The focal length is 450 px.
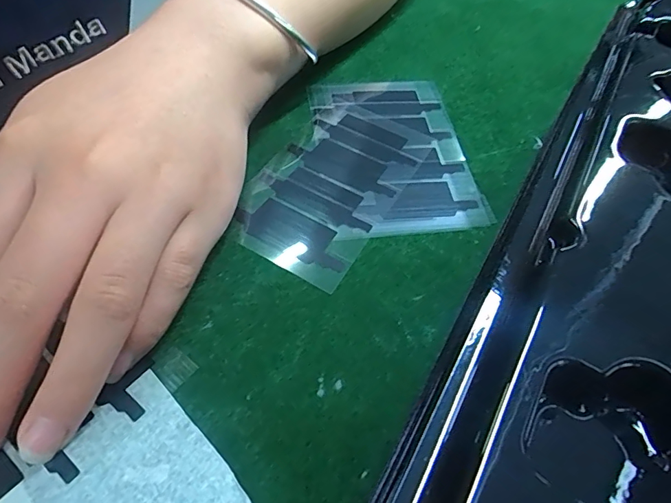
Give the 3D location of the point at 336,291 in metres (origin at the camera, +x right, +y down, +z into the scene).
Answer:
(0.000, 0.014, 0.157)

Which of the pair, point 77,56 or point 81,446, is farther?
point 77,56

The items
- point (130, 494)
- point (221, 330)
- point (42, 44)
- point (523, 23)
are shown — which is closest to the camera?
point (130, 494)

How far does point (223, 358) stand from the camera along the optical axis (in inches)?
5.57

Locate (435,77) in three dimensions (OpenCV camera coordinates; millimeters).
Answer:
(53, -92, 234)

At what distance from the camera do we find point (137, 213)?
0.431 feet

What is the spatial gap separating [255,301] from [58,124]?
0.080m

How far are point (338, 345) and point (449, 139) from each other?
11.2 cm

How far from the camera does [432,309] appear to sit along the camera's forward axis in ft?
0.509

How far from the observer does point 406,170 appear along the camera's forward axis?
0.628 ft

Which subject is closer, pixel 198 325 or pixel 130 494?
pixel 130 494

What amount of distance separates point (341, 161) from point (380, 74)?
68mm

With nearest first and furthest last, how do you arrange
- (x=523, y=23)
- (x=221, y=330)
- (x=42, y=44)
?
(x=221, y=330) < (x=42, y=44) < (x=523, y=23)

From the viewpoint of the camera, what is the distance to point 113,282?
0.121 meters

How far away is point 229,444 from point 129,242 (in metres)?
0.064

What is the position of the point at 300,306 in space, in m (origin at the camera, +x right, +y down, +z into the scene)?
(-0.012, 0.019, 0.153)

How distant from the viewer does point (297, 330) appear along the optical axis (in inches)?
5.84

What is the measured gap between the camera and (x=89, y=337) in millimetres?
119

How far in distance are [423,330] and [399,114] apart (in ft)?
0.368

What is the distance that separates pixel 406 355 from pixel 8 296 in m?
0.113

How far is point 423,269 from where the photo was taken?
166mm

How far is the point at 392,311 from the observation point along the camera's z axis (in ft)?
0.504

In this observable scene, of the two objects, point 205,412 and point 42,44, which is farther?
point 42,44
